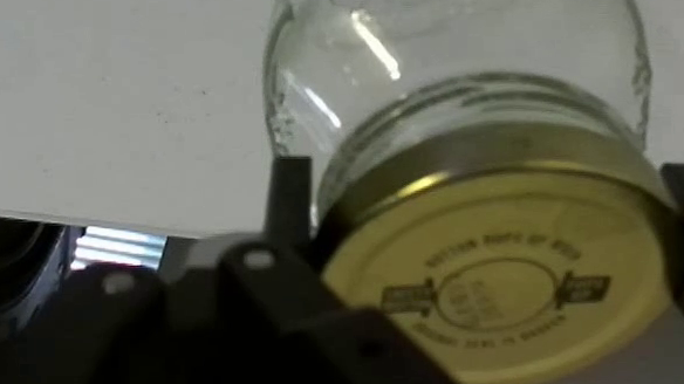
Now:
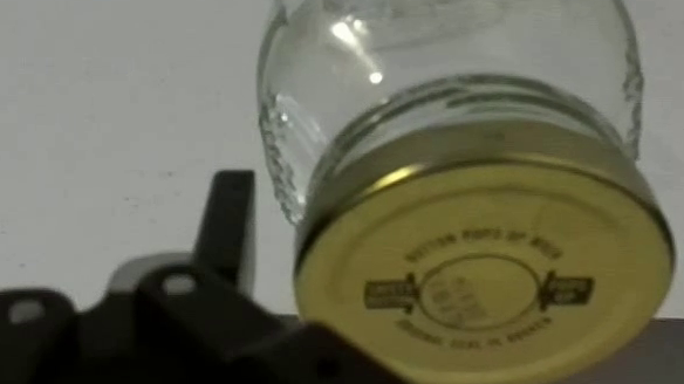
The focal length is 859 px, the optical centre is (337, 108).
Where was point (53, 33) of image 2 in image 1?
out of view
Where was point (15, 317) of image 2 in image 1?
on the gripper
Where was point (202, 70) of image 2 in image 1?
out of view
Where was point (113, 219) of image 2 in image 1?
[141, 132]
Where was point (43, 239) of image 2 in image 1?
[70, 145]
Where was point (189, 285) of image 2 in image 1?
on the gripper
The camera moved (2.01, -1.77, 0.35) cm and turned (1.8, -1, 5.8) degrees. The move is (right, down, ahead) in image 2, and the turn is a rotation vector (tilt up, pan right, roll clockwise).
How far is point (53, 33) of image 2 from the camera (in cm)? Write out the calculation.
Same point in image 1: out of view, so can't triangulate
Estimated depth: about 31.9 cm
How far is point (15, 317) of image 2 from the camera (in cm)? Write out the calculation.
Same point in image 1: it moves with the camera, so can't triangulate
Estimated depth: about 10.5 cm
